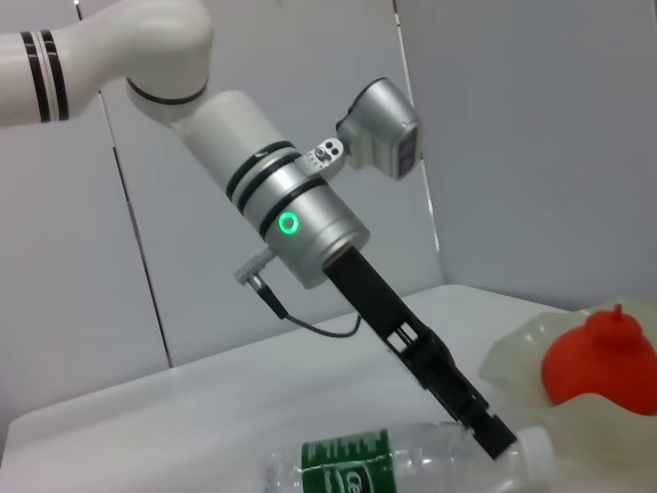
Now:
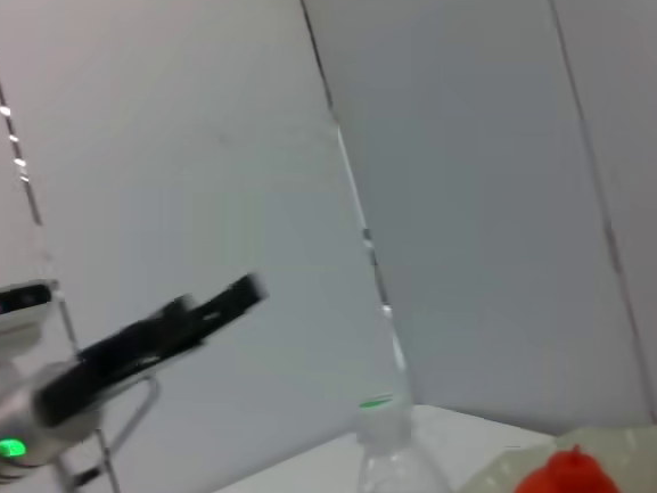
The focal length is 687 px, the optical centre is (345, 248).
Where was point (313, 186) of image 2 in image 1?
[365, 56]
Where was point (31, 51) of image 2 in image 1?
out of view
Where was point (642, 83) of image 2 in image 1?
out of view
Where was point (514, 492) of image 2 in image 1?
[549, 348]
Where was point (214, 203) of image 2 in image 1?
[265, 64]
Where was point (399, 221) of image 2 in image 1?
[449, 98]
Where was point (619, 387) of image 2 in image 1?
out of view
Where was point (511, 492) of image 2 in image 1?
[547, 348]
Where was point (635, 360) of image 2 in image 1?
out of view
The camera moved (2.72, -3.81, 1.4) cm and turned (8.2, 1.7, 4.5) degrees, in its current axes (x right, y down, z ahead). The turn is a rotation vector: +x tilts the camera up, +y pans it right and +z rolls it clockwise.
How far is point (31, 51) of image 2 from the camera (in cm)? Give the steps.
In image 1: out of view, so can't triangulate
Estimated depth ≈ 80.2 cm
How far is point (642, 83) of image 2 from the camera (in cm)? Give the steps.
In image 1: out of view, so can't triangulate
Estimated depth ≈ 56.2 cm
